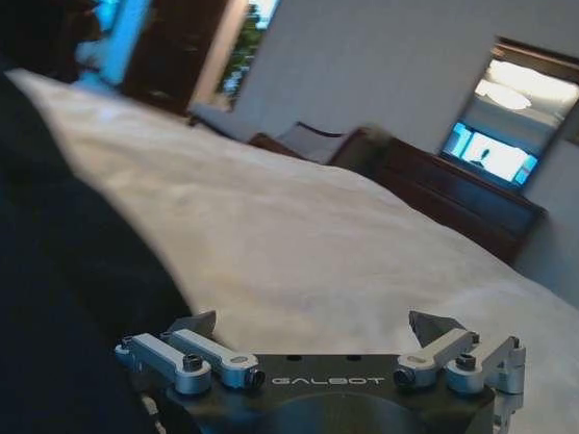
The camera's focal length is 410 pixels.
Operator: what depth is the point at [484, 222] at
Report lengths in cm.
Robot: 263.8cm.
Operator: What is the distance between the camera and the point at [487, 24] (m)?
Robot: 3.139m.
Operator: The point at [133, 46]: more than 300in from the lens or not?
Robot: No.
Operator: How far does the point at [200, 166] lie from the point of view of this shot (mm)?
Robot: 567mm.
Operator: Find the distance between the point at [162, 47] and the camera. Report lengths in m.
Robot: 4.555m.
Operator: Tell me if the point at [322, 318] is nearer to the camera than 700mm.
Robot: Yes.
